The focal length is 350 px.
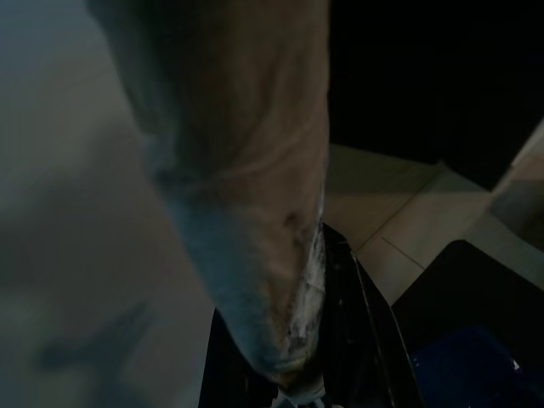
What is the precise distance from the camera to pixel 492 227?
88.4 cm

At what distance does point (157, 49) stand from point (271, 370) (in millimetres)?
67

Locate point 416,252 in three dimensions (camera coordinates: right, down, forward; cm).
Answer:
(36.1, 12.4, 87.8)

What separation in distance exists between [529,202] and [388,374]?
1062 mm

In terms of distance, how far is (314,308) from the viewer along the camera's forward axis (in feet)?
0.22

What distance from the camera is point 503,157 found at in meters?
0.85

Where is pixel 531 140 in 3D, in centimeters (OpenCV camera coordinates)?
(65.3, -15.9, 87.4)

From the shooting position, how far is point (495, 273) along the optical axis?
0.83 m

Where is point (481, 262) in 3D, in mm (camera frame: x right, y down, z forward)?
(508, 145, 846)

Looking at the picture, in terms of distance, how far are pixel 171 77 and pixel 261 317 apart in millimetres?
52

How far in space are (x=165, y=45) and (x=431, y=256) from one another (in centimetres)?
91.7

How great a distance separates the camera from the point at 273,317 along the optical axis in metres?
0.07

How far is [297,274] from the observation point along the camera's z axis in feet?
0.22

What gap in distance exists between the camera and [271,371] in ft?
0.22

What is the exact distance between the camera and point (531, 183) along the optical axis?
0.93m

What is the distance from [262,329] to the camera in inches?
2.54

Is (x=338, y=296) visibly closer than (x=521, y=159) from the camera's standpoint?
Yes

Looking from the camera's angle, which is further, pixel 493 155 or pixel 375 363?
pixel 493 155

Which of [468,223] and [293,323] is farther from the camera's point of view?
[468,223]

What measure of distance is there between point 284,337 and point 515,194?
3.526 feet

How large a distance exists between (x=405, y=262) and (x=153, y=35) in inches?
35.16
